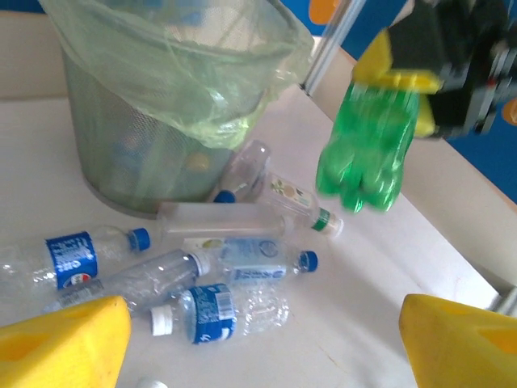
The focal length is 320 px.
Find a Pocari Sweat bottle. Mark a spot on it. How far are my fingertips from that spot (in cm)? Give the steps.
Where the fingertips would meet: pixel (264, 311), depth ≈ 9.4 cm
Pocari Sweat bottle: pixel (220, 311), depth ≈ 35.2 cm
Ahead = object depth - fingertip depth = 35.2 - 9.4 = 25.8 cm
Right of the fingertips ≈ -4.5 cm
Down from the fingertips ≈ 9.6 cm
Total distance = sqrt(ahead^2 + right^2 + down^2) = sqrt(25.8^2 + (-4.5)^2 + 9.6^2) = 27.9 cm
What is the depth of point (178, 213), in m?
0.429
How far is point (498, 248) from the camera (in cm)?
68.9
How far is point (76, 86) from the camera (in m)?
0.334
